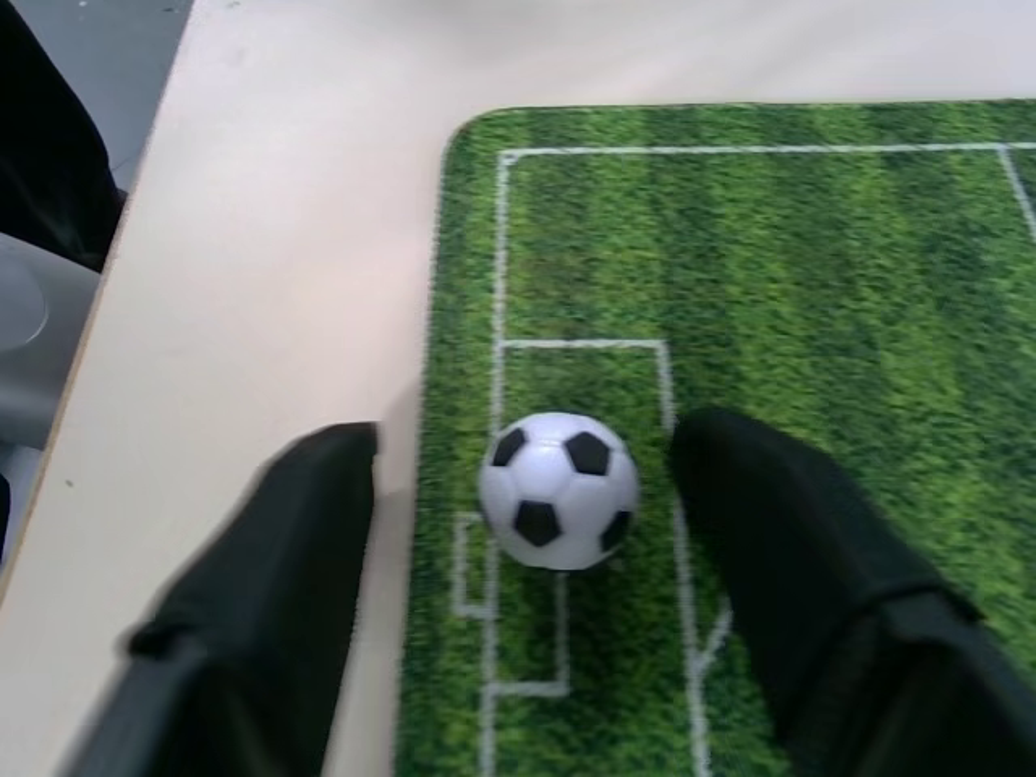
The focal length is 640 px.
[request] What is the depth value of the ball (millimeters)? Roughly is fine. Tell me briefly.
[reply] The ball is at a depth of 85 mm.
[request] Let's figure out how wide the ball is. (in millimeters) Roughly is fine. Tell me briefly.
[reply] In reality, the ball is 23 mm wide.
